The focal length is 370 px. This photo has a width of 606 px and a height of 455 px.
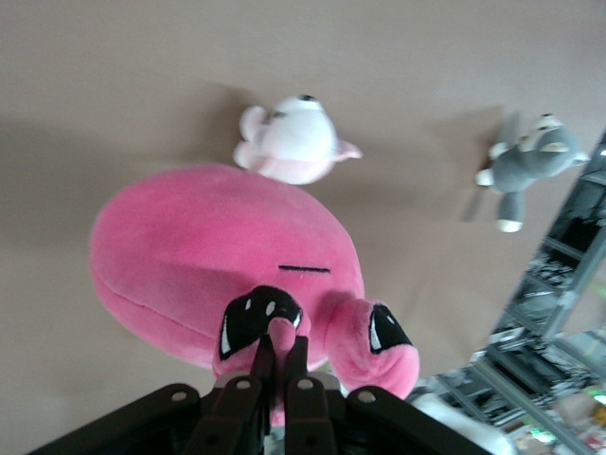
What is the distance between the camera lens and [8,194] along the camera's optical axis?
17.71 inches

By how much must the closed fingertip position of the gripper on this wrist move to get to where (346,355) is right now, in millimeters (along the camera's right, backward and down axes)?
(30, -19, 0)

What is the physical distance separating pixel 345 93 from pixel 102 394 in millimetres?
675

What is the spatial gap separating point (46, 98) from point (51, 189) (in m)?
0.11

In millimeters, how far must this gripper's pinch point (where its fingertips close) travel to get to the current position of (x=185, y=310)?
56

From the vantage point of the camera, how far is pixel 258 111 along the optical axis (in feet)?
1.78

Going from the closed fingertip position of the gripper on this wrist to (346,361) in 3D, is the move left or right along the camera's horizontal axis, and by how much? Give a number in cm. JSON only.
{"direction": "right", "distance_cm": 3.0}

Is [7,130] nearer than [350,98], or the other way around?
[7,130]

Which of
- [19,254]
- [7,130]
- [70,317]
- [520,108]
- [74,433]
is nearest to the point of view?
[74,433]

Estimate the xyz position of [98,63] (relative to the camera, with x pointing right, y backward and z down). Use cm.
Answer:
(-24.8, -43.6, -20.2)

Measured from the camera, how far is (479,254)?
3.537 ft

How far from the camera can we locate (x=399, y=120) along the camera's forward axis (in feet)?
2.31

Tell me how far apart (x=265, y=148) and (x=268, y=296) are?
1.062 feet

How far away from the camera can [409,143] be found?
0.74 m

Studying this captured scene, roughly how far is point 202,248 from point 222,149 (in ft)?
1.32

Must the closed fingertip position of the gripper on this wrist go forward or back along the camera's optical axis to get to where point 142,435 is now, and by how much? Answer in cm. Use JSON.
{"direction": "back", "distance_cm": 6.8}

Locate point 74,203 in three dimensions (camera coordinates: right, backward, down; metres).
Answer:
(-0.312, -0.490, -0.038)

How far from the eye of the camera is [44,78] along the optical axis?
41.8cm

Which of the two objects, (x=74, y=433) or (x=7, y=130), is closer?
(x=74, y=433)

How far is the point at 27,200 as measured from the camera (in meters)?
0.46

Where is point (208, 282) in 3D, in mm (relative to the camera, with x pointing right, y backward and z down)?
(-48, -182, 25)

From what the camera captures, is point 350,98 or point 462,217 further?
point 462,217

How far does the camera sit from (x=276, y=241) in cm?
20.2

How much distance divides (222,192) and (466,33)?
2.275ft

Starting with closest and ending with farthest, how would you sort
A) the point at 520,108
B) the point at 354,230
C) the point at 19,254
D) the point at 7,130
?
the point at 7,130 → the point at 19,254 → the point at 354,230 → the point at 520,108

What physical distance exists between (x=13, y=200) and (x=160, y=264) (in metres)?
0.41

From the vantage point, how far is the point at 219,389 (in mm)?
124
